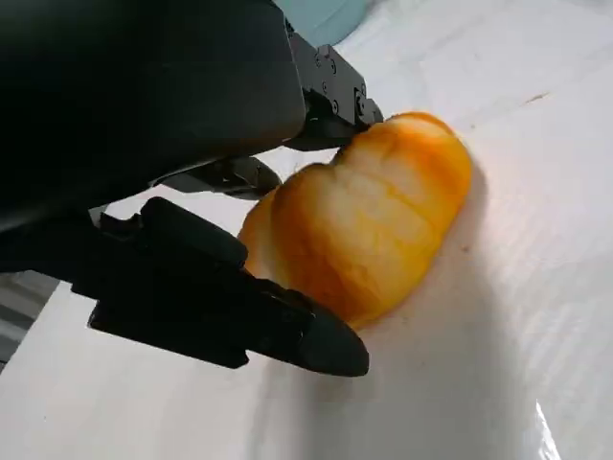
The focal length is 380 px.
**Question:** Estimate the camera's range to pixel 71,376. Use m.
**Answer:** Close to 0.314 meters.

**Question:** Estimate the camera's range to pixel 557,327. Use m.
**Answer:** Close to 0.102 meters.

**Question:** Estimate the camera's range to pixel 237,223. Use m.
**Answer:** Close to 0.276 meters.

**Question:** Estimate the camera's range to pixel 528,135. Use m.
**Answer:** Close to 0.149 meters.

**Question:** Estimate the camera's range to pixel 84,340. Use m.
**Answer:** Close to 0.344 meters.

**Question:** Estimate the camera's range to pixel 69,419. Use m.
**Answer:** Close to 0.268 meters.

